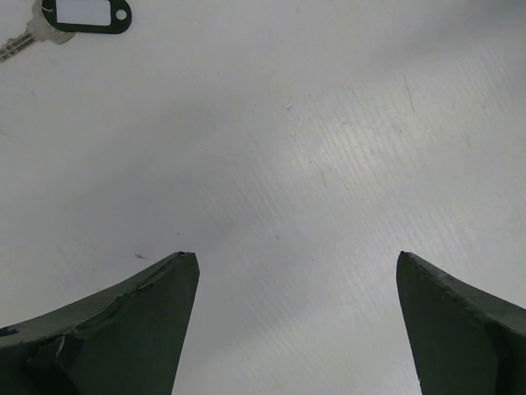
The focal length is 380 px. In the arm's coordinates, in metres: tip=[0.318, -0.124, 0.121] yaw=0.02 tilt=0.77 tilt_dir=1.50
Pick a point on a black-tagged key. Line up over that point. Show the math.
Black-tagged key: pixel (111, 21)
Where the gripper would land: (284, 225)
Error right in the image ~ -0.101 m
Error up in the image ~ 0.123 m
Image right, in the arm's axes = (cos(yaw), sin(yaw)) = (cos(0.02), sin(0.02)) = (1.000, 0.020)
Image up, in the arm's axes = (-sin(yaw), cos(yaw)) = (-0.020, 1.000)
Move = error right * image right + error up * image up = -0.101 * (1.000, 0.020) + 0.123 * (-0.020, 1.000) = (-0.103, 0.121) m
Goal = tip + move = (0.318, -0.124) + (-0.103, 0.121) = (0.215, -0.003) m
Length of the move = sqrt((-0.103)**2 + 0.121**2) = 0.159 m
Lined up before moving (within 0.02 m)? 0.159 >= 0.02, so no
